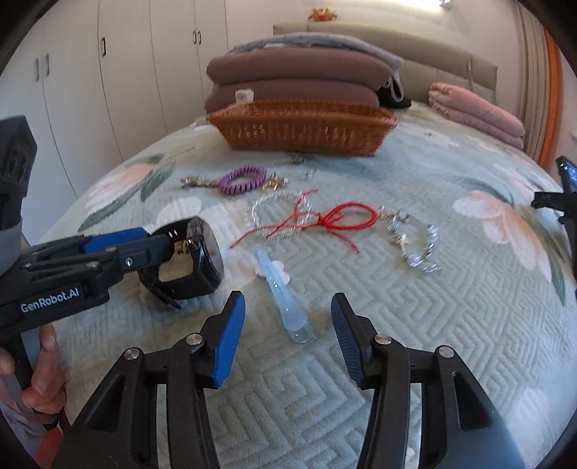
pixel column 306, row 252 to the blue hair clip @ column 285, row 299 dist (millimetres) = 45
farther from camera (pixel column 249, row 273 vs the blue hair clip @ column 285, row 299) = pixel column 249, row 273
pixel column 212, row 102 depth (from camera) (millimetres) = 656
spatial distance pixel column 212, row 102 to pixel column 474, row 243 (millimetres) = 839
straight-line distance pixel column 301, row 414 to pixel column 333, row 376 (millimetres) = 27
